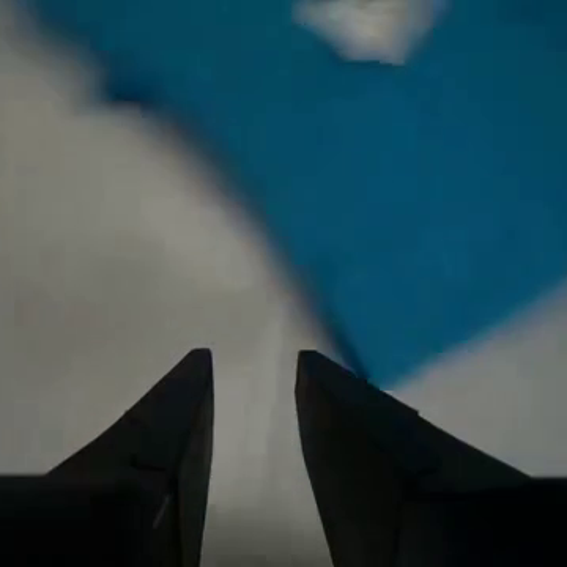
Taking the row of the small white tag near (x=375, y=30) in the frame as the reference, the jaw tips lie below it.
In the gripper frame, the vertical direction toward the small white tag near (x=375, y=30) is up.
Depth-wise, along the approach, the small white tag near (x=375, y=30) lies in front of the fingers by 0.162 metres.
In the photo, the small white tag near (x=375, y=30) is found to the right of the gripper.
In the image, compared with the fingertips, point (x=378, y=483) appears lower.
